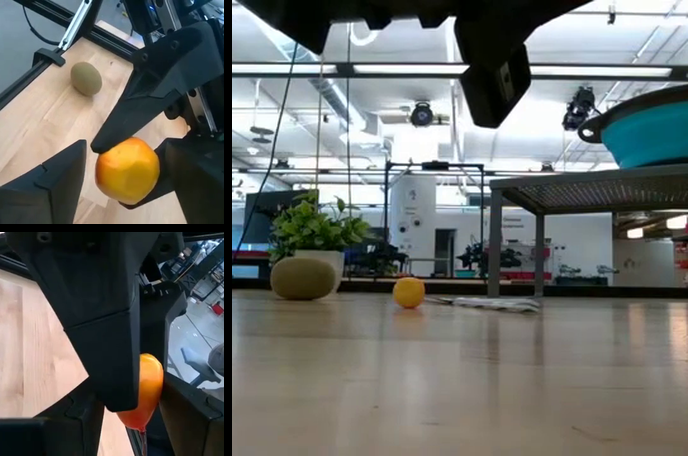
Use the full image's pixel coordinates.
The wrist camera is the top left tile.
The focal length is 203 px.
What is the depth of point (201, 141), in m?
0.130
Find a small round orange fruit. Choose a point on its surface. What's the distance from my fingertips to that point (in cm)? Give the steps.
Where the fingertips would meet: pixel (131, 147), depth: about 10.9 cm
Small round orange fruit: pixel (127, 169), depth: about 8.4 cm
Forward = object depth - fingertip depth = 8.4 - 10.9 = -2.5 cm
Right of the fingertips: about -0.4 cm
Down from the fingertips: about 0.5 cm
Total distance = sqrt(forward^2 + right^2 + down^2) = sqrt((-2.5)^2 + (-0.4)^2 + 0.5^2) = 2.6 cm
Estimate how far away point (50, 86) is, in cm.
37.1
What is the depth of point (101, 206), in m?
0.260
